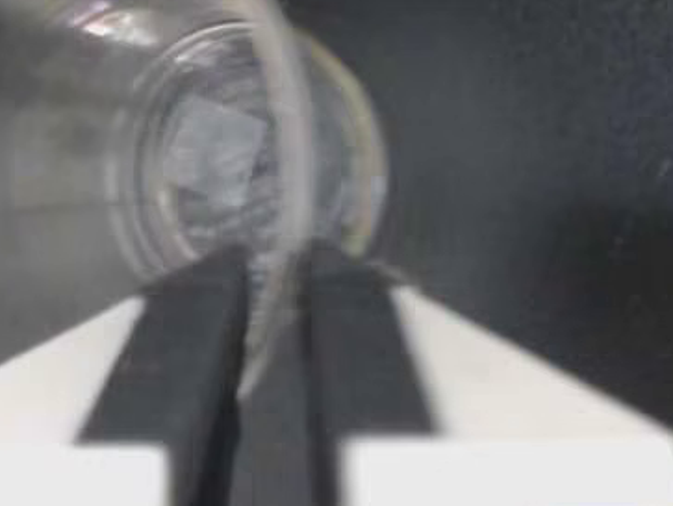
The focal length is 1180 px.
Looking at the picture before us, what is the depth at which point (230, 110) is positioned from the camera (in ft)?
0.740

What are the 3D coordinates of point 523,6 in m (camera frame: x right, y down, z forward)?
(0.032, -0.043, 0.210)

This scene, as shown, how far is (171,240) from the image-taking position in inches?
8.99

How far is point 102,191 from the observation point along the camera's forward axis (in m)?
0.222

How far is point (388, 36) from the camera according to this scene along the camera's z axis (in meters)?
0.220

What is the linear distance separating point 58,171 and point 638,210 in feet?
0.336

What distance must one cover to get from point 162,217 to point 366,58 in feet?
0.162

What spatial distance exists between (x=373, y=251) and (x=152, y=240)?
0.139 ft

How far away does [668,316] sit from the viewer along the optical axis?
202 mm

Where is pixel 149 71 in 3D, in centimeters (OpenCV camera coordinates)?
(-3.5, -3.4, 21.9)

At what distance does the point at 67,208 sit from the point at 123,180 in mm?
13

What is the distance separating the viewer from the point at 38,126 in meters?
0.209

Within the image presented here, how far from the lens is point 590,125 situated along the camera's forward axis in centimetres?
20.6

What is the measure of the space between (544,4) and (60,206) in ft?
0.306

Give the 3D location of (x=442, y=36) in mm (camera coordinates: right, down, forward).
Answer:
(19, -39, 216)

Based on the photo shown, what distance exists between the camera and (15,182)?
208mm

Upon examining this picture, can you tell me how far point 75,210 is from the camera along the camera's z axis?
21.7 centimetres

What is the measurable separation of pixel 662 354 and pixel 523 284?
1.03 inches
